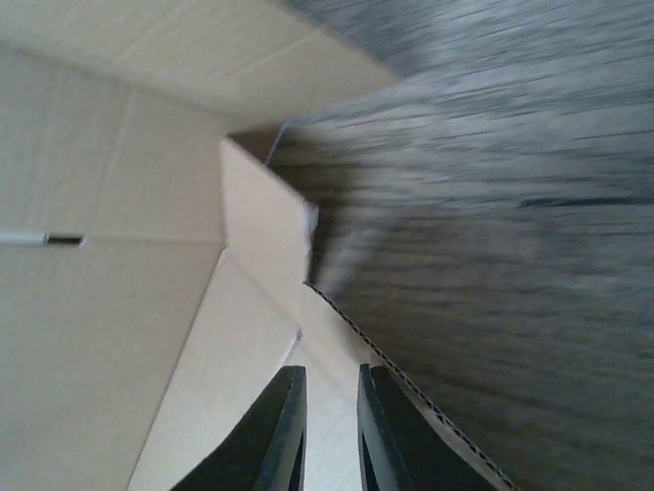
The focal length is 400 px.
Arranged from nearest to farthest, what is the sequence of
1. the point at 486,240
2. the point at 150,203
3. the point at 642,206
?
the point at 642,206 → the point at 486,240 → the point at 150,203

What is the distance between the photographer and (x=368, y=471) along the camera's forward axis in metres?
0.089

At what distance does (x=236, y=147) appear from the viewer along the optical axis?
148 millimetres

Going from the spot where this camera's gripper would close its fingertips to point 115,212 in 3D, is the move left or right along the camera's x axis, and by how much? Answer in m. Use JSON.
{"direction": "left", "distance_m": 0.073}

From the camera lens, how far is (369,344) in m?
0.133

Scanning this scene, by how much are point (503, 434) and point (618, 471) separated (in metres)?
0.026

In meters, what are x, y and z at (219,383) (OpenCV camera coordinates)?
(-0.050, 0.065, 0.189)

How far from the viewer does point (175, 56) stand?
10.2cm

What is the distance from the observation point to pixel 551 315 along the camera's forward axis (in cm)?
10.2

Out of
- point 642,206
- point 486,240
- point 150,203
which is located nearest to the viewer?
point 642,206

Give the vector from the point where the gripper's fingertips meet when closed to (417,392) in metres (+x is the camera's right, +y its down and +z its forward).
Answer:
(0.028, 0.012, 0.031)

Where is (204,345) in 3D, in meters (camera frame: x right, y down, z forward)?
(-0.058, 0.049, 0.194)

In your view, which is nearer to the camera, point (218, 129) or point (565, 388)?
point (565, 388)

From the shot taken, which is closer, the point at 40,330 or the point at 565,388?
the point at 565,388

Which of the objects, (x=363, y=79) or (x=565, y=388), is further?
(x=363, y=79)

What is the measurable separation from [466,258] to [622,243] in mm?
37

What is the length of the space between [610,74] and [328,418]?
136mm

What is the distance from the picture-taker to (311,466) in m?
0.153

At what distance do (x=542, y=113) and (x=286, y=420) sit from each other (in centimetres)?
9.7

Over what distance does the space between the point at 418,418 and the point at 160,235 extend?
12.2cm

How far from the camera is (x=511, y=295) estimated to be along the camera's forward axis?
109 millimetres

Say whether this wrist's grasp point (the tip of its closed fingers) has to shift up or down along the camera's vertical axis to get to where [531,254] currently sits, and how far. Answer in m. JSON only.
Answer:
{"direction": "up", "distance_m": 0.032}

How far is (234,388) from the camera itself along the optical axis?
182 millimetres

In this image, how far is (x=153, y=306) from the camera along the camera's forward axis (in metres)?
0.172

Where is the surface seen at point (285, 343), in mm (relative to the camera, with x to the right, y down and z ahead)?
(-16, 39, 161)

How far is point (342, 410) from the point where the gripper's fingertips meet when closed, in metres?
0.055
